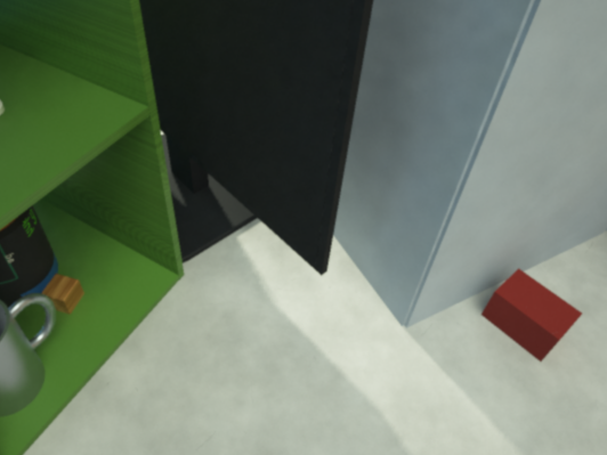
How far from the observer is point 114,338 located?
0.536 metres

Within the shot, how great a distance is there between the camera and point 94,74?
419mm

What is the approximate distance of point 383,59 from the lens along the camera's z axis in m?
0.442

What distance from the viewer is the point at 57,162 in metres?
0.361

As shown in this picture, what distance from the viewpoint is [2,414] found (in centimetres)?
47.2

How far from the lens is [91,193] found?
22.39 inches

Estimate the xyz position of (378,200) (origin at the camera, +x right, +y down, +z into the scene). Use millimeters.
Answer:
(76, -29, 533)

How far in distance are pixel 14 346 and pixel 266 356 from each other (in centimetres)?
24.1

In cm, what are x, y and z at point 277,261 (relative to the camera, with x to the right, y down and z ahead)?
(-3.2, 4.1, 62.8)

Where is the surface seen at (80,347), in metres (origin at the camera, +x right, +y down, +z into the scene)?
(-0.232, 0.124, 0.526)

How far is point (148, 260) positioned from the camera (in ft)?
1.980

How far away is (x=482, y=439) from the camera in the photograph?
0.511 m

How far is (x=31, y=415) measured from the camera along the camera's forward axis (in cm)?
47.9
